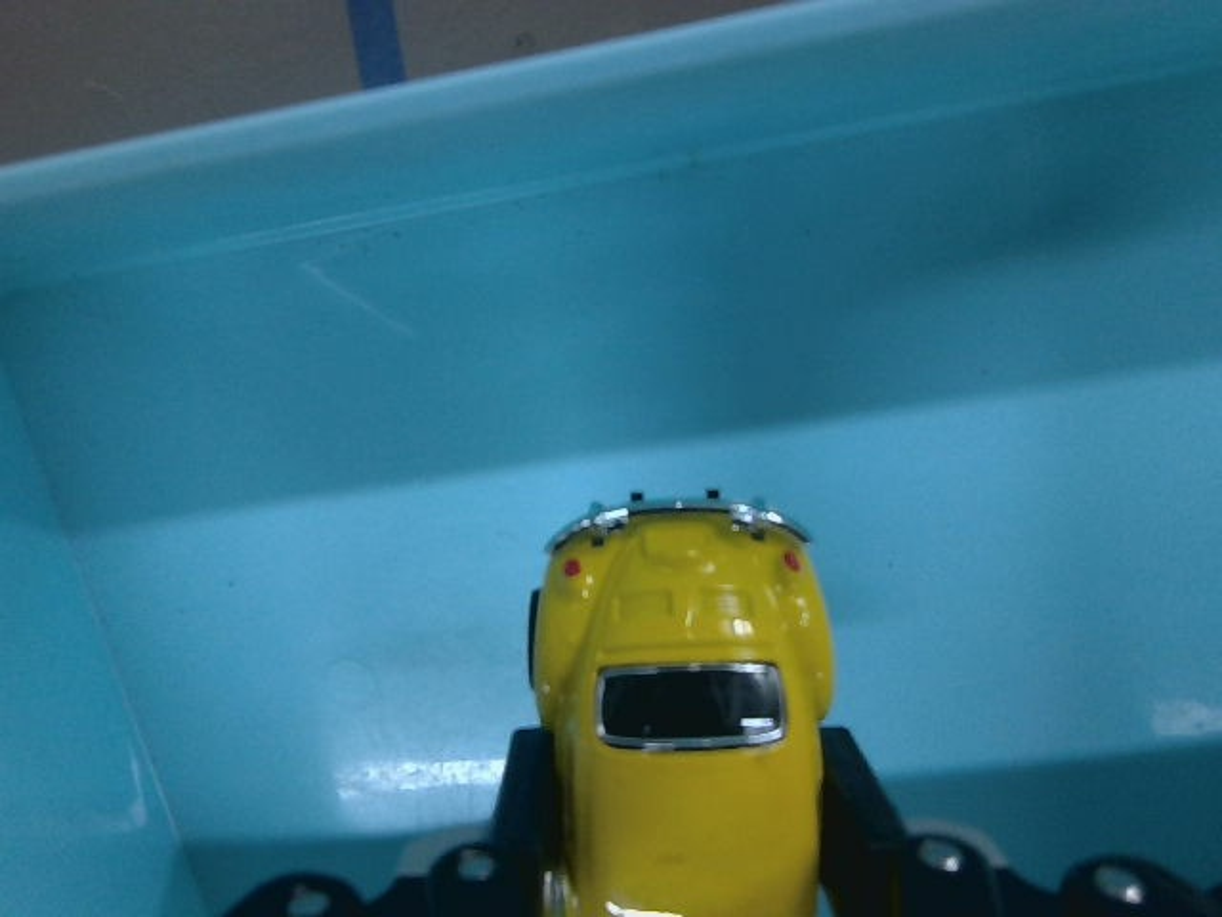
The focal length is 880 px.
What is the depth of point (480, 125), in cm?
12.2
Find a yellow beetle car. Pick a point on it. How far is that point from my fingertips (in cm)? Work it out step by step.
Where the fingertips would meet: at (682, 784), depth ≈ 16.0 cm
Yellow beetle car: at (680, 639), depth ≈ 12.5 cm
Forward = object depth - fingertip depth = 12.5 - 16.0 = -3.5 cm
Right of the fingertips ≈ -0.3 cm
Down from the fingertips ≈ -3.4 cm
Total distance = √(forward² + right² + down²) = √((-3.5)² + (-0.3)² + (-3.4)²) = 4.9 cm
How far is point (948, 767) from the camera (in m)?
0.222
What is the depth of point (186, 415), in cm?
21.1
